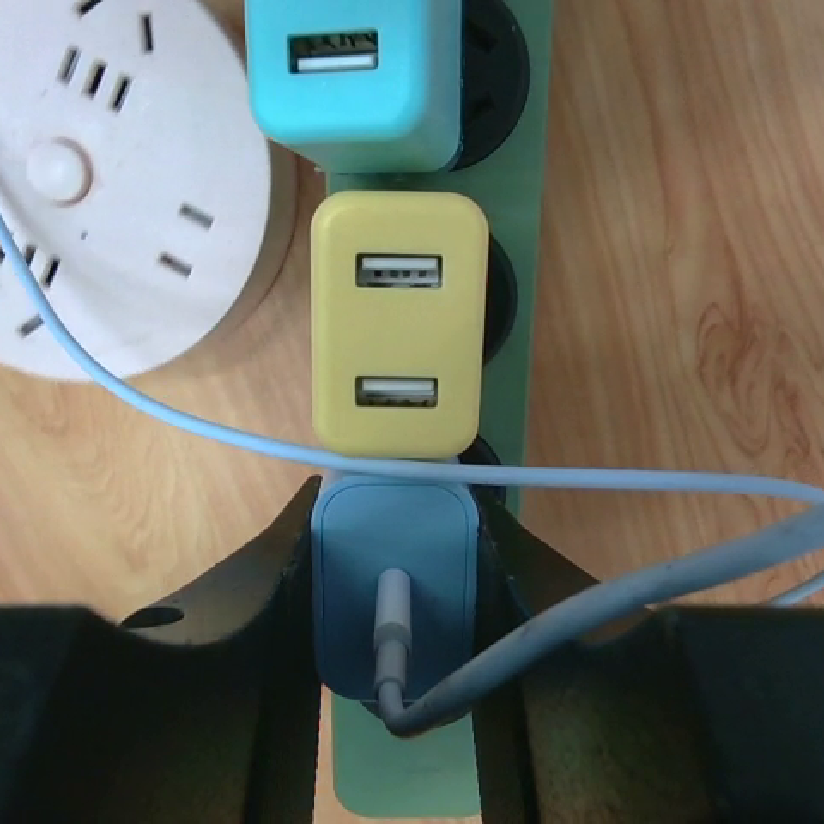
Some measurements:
From one end to the other, the yellow plug located at column 397, row 256 is roughly 3.9 cm.
The distance from the camera to the yellow plug located at column 397, row 256 is 9.6 cm.
The physical width of the yellow plug located at column 397, row 256 comes out to 2.5 cm.
The camera depth at the teal plug located at column 354, row 78 is 8.6 cm.
